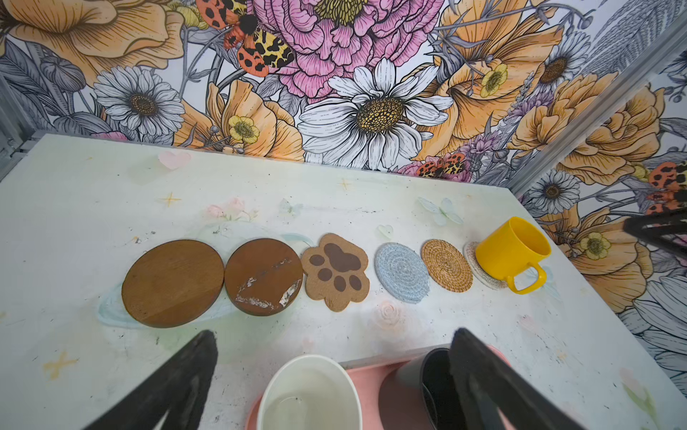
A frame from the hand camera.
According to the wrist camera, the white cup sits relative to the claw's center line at 19.7 cm down.
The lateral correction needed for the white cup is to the left.
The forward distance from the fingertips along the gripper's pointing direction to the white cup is 8.3 cm.
